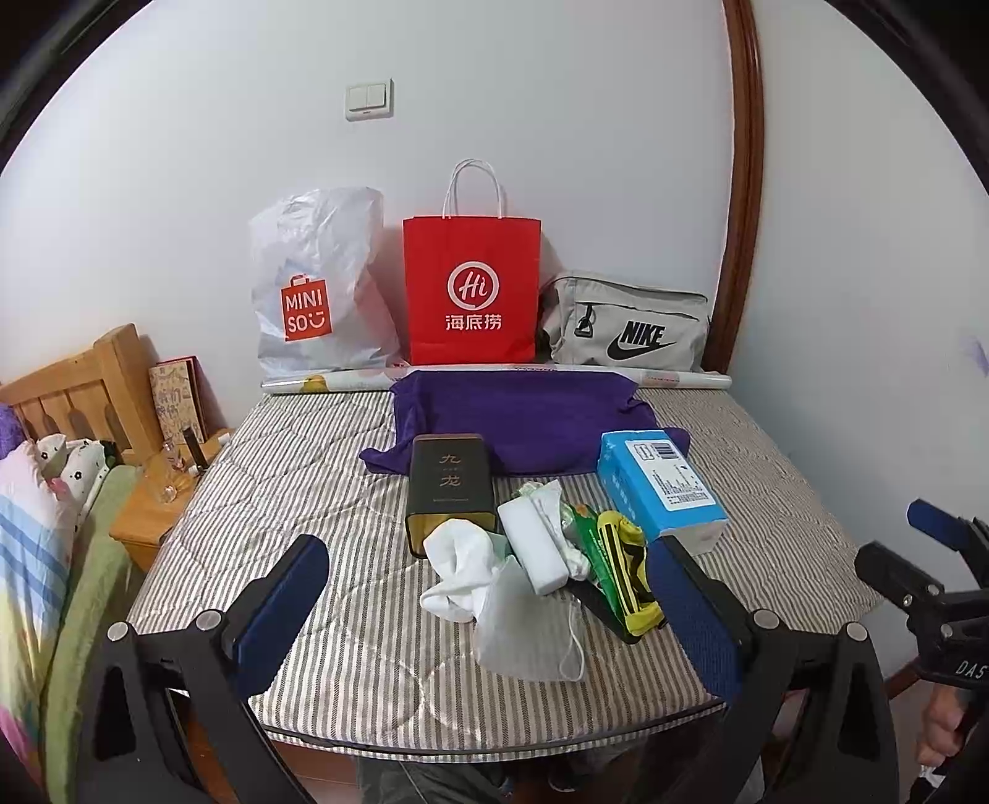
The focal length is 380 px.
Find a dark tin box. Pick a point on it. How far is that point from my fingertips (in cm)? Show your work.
Where the fingertips would meet: pixel (487, 528), depth ≈ 13.1 cm
Dark tin box: pixel (452, 491), depth ≈ 33.4 cm
Forward = object depth - fingertip depth = 33.4 - 13.1 = 20.3 cm
Right of the fingertips ≈ -3.2 cm
Down from the fingertips ≈ 2.1 cm
Distance = √(forward² + right² + down²) = √(20.3² + (-3.2)² + 2.1²) = 20.7 cm
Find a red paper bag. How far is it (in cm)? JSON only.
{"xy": [473, 290], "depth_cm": 61.1}
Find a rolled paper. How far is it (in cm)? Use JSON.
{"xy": [680, 377], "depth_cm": 65.6}
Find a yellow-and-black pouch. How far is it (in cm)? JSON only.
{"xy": [631, 575], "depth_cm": 27.9}
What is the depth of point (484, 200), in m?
0.626
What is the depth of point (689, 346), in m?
0.661
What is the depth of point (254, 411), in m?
0.550
